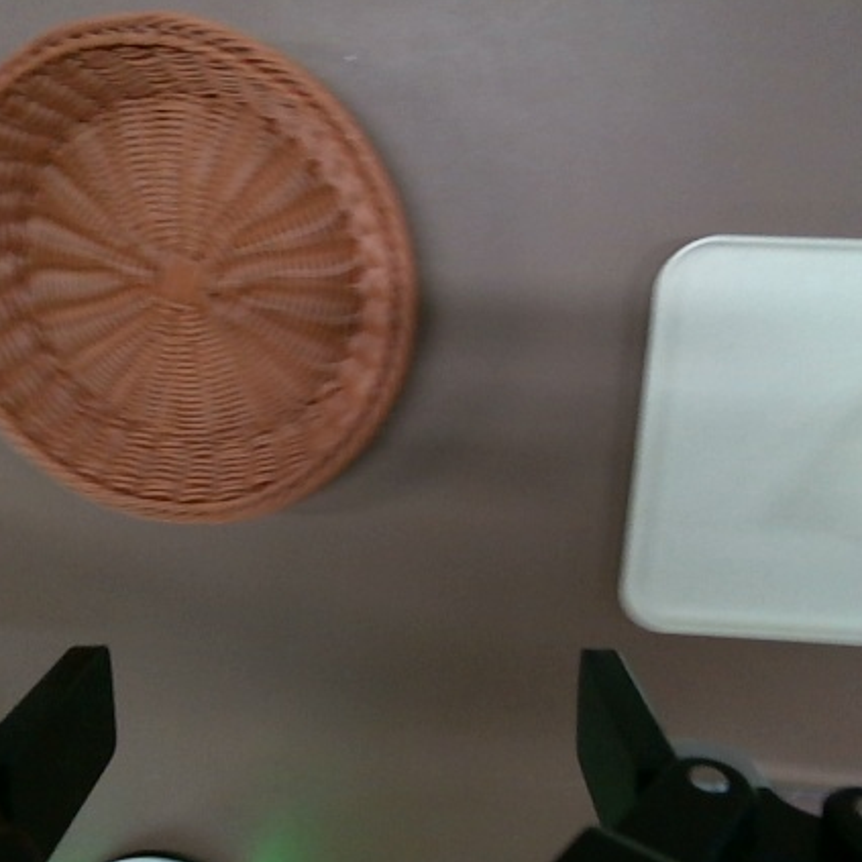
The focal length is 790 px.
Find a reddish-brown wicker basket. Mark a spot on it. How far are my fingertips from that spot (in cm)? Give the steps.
Where the fingertips would meet: pixel (352, 659), depth ≈ 16.3 cm
Reddish-brown wicker basket: pixel (172, 267), depth ≈ 49.5 cm
Forward = object depth - fingertip depth = 49.5 - 16.3 = 33.2 cm
Right of the fingertips ≈ -13.8 cm
Down from the fingertips ≈ -13.9 cm
Total distance = √(forward² + right² + down²) = √(33.2² + (-13.8)² + (-13.9)²) = 38.5 cm
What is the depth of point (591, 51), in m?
0.444
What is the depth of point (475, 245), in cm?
48.3
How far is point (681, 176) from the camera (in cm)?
45.9
